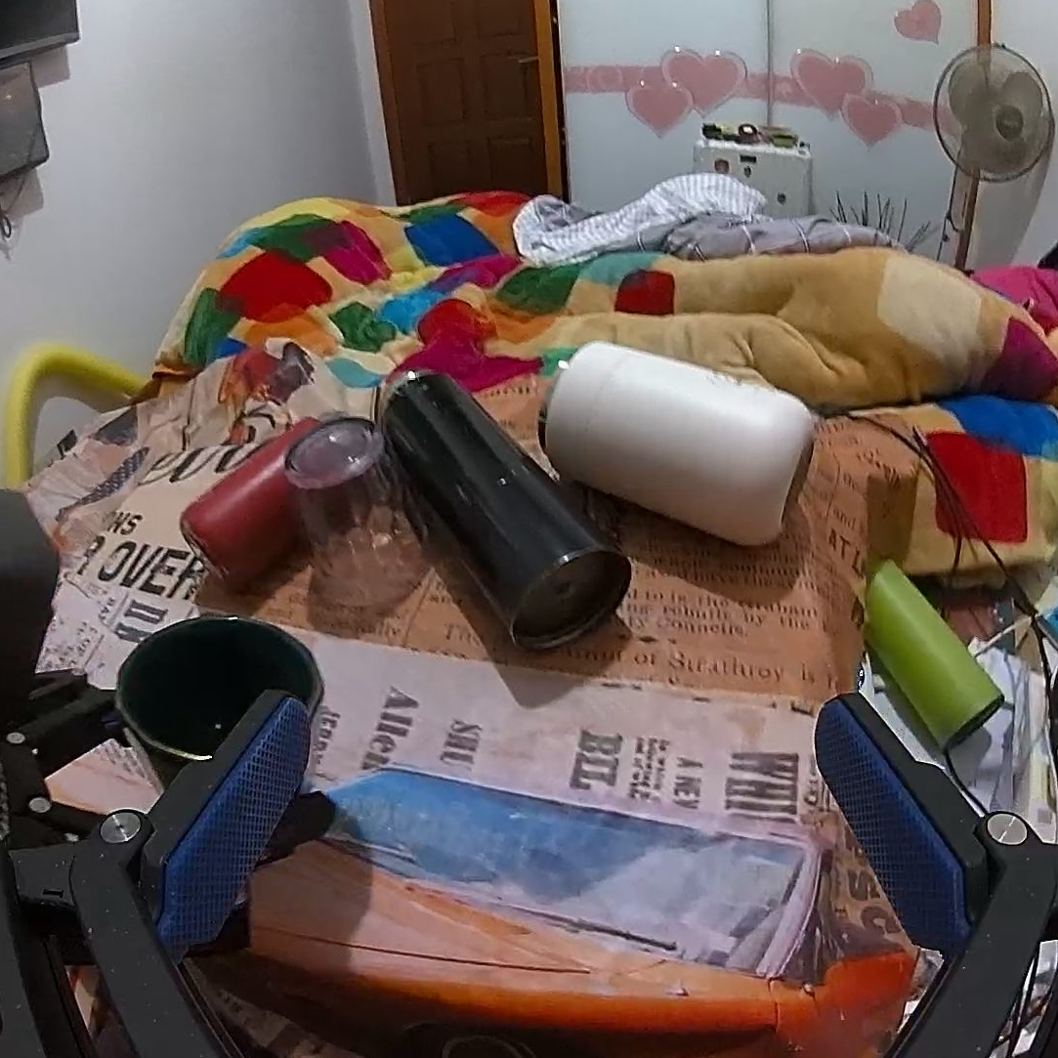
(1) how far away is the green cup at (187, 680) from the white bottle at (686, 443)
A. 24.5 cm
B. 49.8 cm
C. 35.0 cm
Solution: A
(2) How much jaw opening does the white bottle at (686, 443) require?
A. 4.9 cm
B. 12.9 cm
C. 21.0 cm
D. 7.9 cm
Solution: D
